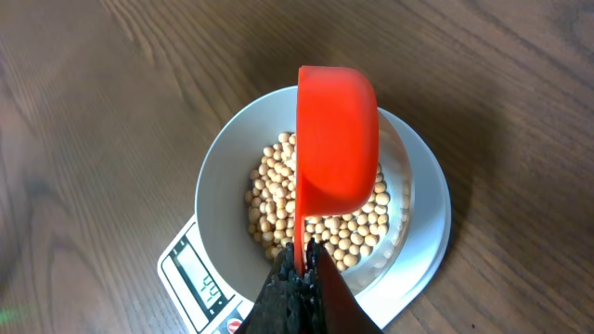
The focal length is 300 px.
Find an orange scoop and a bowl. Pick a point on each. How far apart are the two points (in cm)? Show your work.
Orange scoop: at (337, 130), depth ≈ 10.1 cm
Bowl: at (264, 120), depth ≈ 18.8 cm
Offset in the image plane ≈ 3.7 cm
Depth offset = 18.8 - 10.1 = 8.7 cm
Total distance = √(offset in the image plane² + depth offset²) = √(3.7² + 8.7²) = 9.5 cm
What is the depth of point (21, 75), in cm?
44.9
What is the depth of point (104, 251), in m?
0.300
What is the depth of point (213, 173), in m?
0.183
